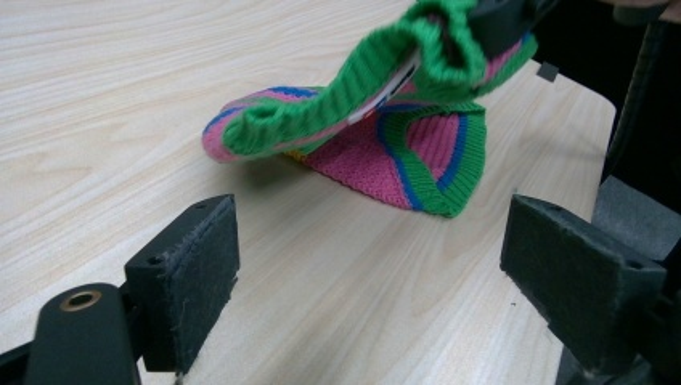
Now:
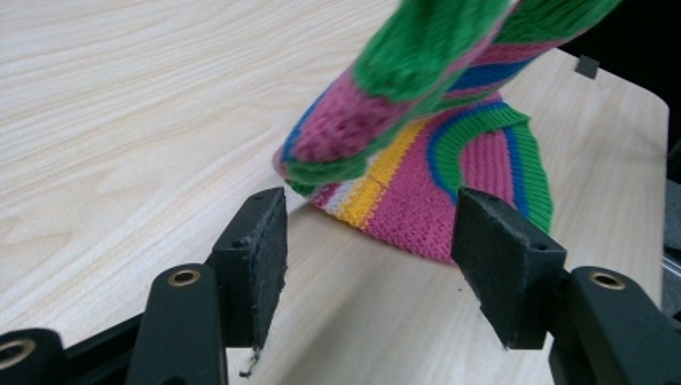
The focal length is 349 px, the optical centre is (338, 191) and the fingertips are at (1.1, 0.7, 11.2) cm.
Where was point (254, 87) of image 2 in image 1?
[248, 68]
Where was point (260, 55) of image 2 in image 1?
[255, 42]
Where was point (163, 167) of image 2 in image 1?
[167, 125]
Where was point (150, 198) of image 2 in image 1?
[156, 146]
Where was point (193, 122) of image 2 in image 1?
[195, 92]
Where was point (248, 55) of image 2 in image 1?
[244, 42]
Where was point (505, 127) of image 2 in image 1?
[459, 113]
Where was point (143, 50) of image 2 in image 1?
[152, 32]
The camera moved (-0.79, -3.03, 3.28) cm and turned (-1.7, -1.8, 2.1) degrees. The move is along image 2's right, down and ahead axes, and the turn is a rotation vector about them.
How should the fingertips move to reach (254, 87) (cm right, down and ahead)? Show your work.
In image 1: (248, 68)
Lens distortion: small
With the camera's turn undone = (248, 68) rotated by (1.7, 1.8, -2.1) degrees = (254, 60)
Parallax in y = 60 - 87 = -27 px
Pixels from centre = 60 - 191 = -131 px
Depth = (focal length × move down - pixels from centre × move ahead) / parallax = (349 × (-3.03) - (-131) × 3.28) / (-27) = (-1057.47 - (-429.68)) / (-27) = -627.79 / (-27) = 23.3 cm
Right of the camera = (x - centre x) × depth / focal length = (254 - 338) × 23.3 / 349 = -5.6 cm
Down from the camera = (y - centre y) × depth / focal length = (87 - 191) × 23.3 / 349 = -6.9 cm
From the fingertips = (right, down, depth) - fingertips = (-5.6, -6.9, 23.3) - (1.1, 0.7, 11.2) = (-6.7, -7.6, 12.1) cm
Is that point where the fingertips would close? no
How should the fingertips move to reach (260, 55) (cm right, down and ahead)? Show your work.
In image 1: (255, 42)
Lens distortion: small
With the camera's turn undone = (255, 42) rotated by (1.7, 1.8, -2.1) degrees = (260, 34)
Parallax in y = 34 - 55 = -21 px
Pixels from centre = 34 - 191 = -157 px
Depth = (focal length × move down - pixels from centre × move ahead) / parallax = (349 × (-3.03) - (-157) × 3.28) / (-21) = (-1057.47 - (-514.96)) / (-21) = -542.51 / (-21) = 25.8 cm
Right of the camera = (x - centre x) × depth / focal length = (260 - 338) × 25.8 / 349 = -5.8 cm
Down from the camera = (y - centre y) × depth / focal length = (55 - 191) × 25.8 / 349 = -10.1 cm
From the fingertips = (right, down, depth) - fingertips = (-5.8, -10.1, 25.8) - (1.1, 0.7, 11.2) = (-6.9, -10.8, 14.6) cm
Is that point where the fingertips would close? no
